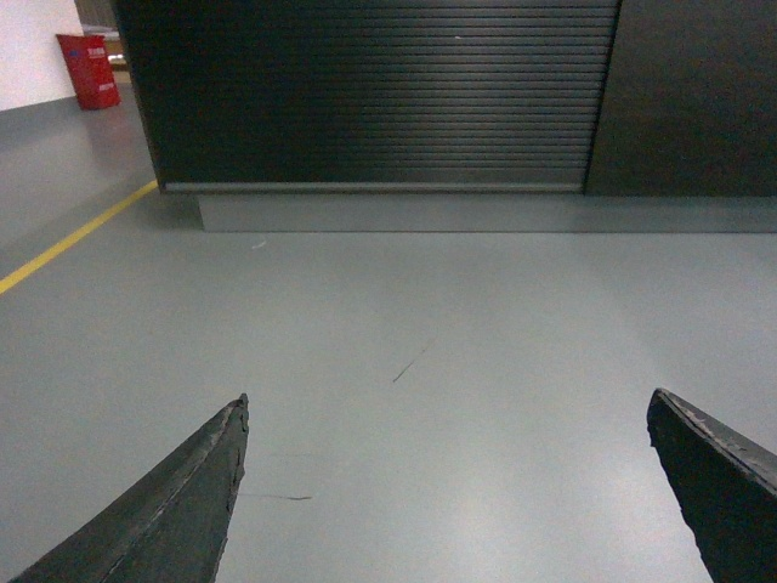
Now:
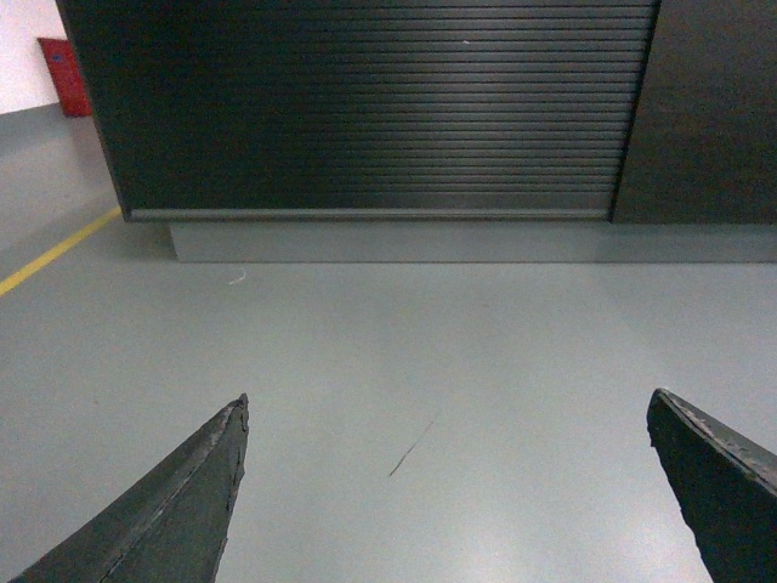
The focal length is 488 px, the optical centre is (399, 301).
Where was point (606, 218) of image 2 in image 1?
[580, 191]
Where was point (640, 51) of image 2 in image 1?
[605, 46]
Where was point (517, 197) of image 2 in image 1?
[503, 172]
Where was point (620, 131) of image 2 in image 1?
[591, 115]
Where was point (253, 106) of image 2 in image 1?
[275, 92]
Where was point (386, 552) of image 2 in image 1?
[393, 432]
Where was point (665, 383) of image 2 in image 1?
[623, 321]
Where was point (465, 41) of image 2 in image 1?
[457, 37]
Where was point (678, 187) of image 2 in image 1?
[641, 163]
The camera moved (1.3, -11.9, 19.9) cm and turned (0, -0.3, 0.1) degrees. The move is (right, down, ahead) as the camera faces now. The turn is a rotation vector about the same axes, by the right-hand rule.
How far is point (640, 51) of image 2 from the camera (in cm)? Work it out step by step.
Match in image 1: (605, 46)
Lens distortion: small
With the camera's turn undone = (605, 46) rotated by (0, 0.3, -0.1) degrees = (608, 45)
Shift in x = 608 - 640 = -32 px
Pixels from centre = 608 - 399 = 209 px
Depth = (focal length * move right - pixels from centre * move ahead) / shift = (488 * 1.3 - 209 * 19.9) / (-32) = (634.4 - 4159.1) / (-32) = -3524.7 / (-32) = 110.1 cm
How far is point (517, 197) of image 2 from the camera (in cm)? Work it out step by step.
Match in image 1: (503, 172)
Lens distortion: small
With the camera's turn undone = (503, 172) rotated by (0, 0.3, -0.1) degrees = (505, 172)
Shift in y = 172 - 197 = -25 px
Pixels from centre = 172 - 301 = -129 px
Depth = (focal length * move down - pixels from centre * move ahead) / shift = (488 * (-11.9) - (-129) * 19.9) / (-25) = (-5807.2 - (-2567.1)) / (-25) = -3240.1 / (-25) = 129.6 cm
